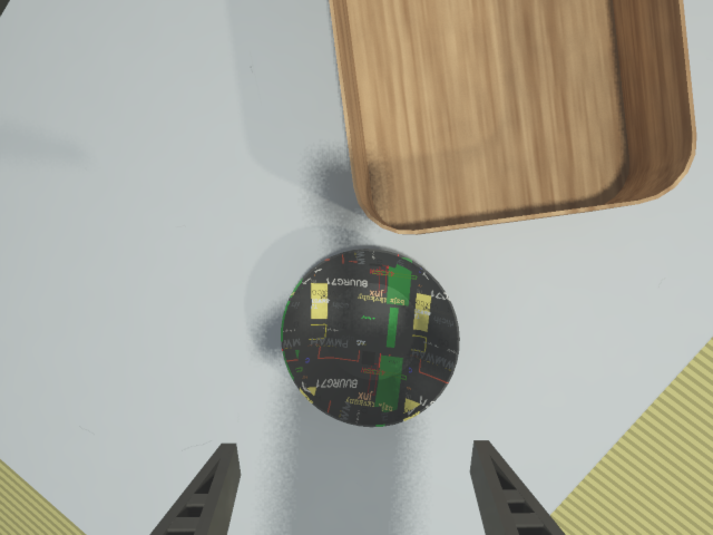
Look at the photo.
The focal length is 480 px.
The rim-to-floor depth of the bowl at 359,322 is 1 inch.
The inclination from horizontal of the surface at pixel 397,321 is 0 deg.
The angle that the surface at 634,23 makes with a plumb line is 0 deg.
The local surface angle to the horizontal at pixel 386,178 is 0 deg.
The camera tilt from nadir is 9 deg.
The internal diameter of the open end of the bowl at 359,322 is 5 inches.
